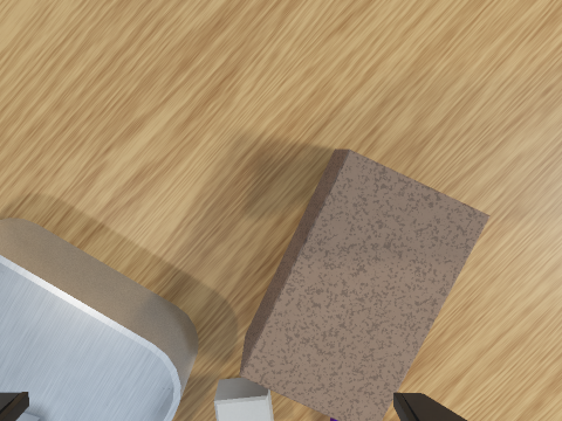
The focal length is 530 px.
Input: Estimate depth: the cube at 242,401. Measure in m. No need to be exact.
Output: 0.28 m
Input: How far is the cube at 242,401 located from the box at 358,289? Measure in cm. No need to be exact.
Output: 9 cm
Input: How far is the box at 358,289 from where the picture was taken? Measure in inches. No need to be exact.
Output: 9 in
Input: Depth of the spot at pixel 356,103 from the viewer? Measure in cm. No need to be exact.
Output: 29 cm
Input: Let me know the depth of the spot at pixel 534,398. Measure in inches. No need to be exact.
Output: 12 in
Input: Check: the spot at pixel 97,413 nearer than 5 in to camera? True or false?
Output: False
